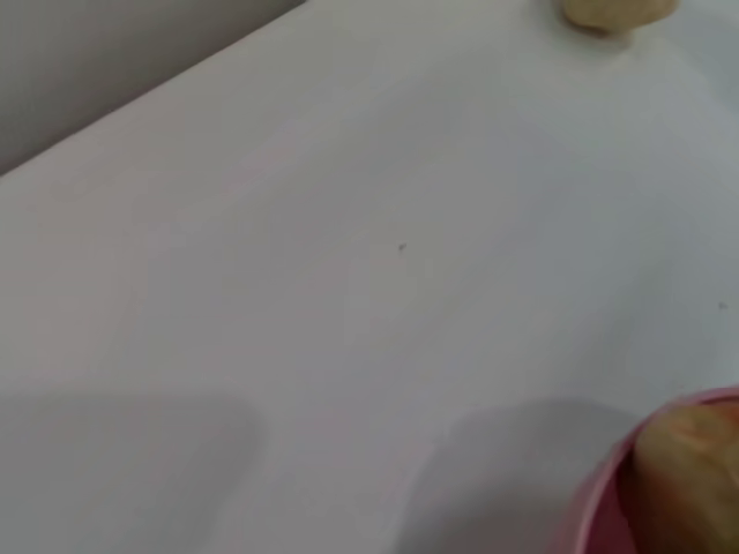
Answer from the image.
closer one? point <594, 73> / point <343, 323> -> point <343, 323>
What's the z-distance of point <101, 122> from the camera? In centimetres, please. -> 31.0 cm
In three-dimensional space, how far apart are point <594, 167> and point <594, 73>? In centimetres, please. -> 7.0 cm
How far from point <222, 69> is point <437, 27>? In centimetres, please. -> 12.2 cm
